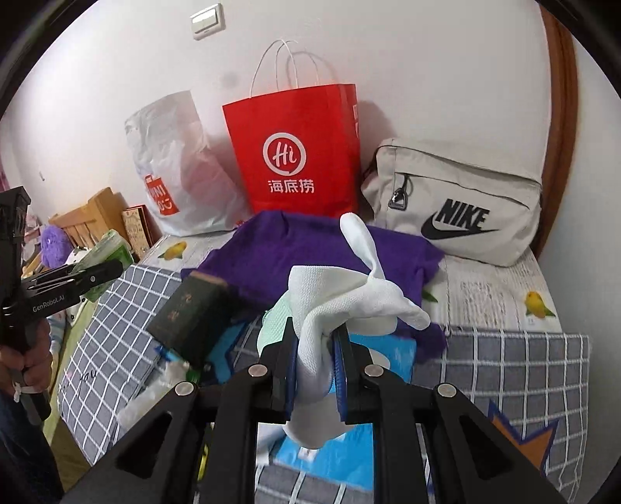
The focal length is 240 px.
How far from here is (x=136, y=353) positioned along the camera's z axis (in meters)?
0.290

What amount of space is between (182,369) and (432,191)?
450 millimetres

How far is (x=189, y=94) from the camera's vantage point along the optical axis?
33.7 centimetres

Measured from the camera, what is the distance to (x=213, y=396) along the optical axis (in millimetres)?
67

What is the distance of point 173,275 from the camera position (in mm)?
399

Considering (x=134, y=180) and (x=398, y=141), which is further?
(x=134, y=180)

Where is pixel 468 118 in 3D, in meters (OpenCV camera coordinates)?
(0.322, -0.306, 0.355)

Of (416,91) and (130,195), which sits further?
(130,195)

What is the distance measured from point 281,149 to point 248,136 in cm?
7.3

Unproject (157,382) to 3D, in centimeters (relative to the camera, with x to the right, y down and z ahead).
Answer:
(-22.1, 16.6, 25.0)

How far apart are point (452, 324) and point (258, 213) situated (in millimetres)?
414

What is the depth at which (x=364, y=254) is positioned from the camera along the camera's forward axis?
0.445 ft

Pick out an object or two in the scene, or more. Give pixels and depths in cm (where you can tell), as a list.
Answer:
- green pack (111, 252): 16.9 cm
- bunched white cloth (342, 299)
- dark box (190, 314): 27.0 cm
- pale green cloth (276, 326): 11.8 cm

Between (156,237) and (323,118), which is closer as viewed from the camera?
(323,118)

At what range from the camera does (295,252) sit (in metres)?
0.425

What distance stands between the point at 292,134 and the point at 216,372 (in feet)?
1.263

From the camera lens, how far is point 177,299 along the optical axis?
29.1 cm

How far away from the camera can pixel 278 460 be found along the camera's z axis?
149 millimetres
